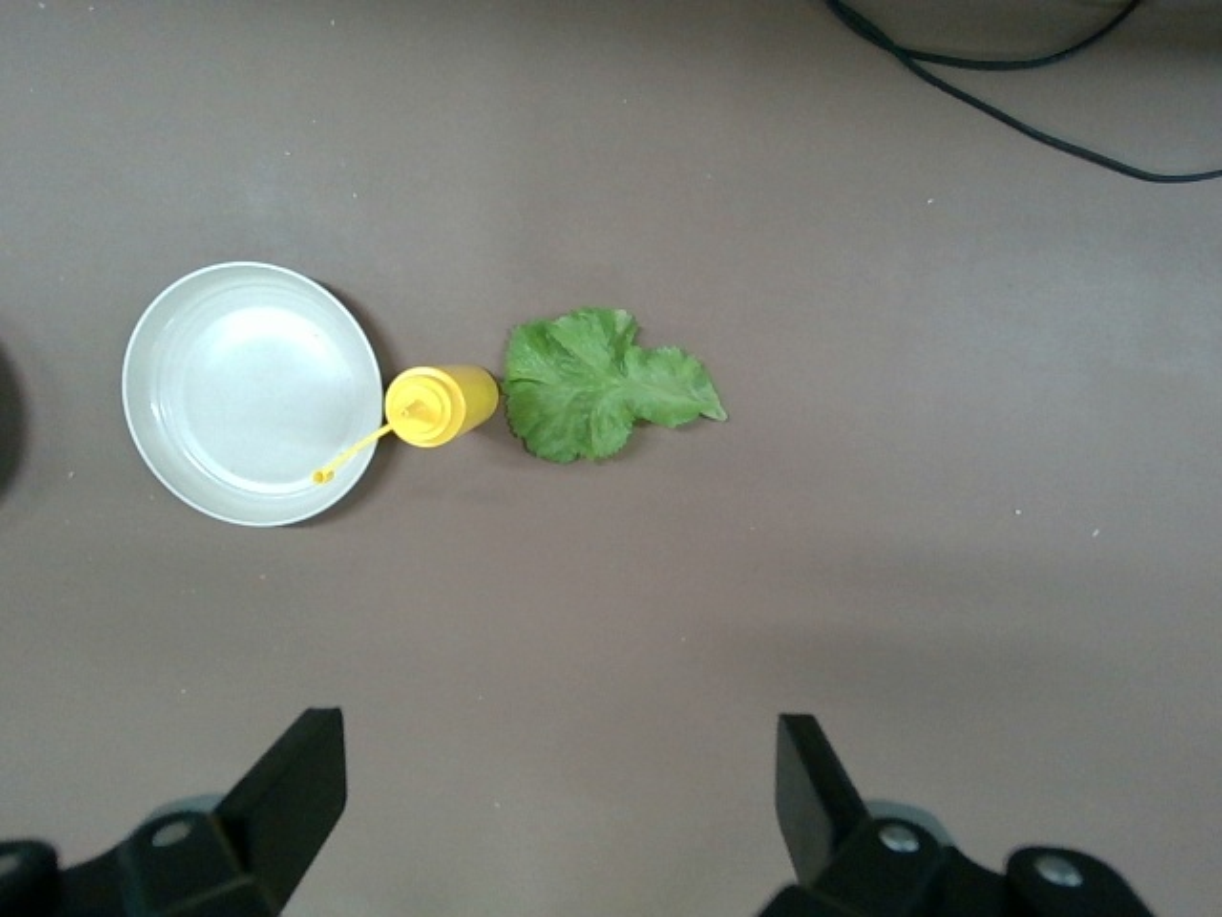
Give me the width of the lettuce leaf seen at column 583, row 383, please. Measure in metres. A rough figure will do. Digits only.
0.14
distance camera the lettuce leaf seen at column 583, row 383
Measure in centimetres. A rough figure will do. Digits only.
56
